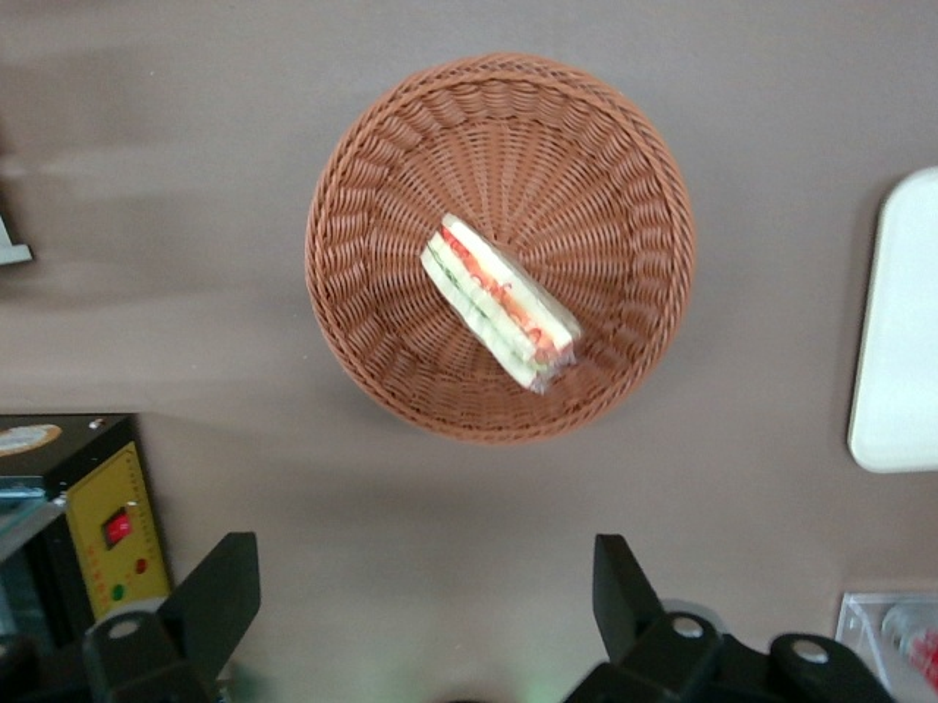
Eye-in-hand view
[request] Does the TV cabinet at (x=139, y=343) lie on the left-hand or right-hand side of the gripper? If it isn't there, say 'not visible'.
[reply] not visible
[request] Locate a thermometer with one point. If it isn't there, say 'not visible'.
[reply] not visible
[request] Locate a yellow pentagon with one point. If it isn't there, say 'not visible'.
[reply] not visible
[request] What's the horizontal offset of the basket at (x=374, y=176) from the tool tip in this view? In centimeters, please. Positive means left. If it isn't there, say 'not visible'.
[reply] 6.2
